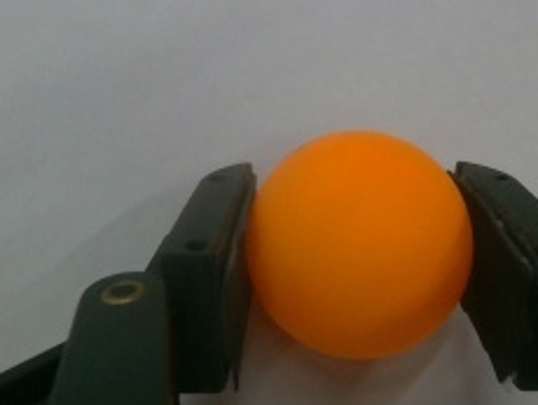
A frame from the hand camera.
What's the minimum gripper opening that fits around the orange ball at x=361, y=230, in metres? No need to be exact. 0.03 m
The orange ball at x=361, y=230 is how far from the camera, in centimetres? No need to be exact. 7 cm
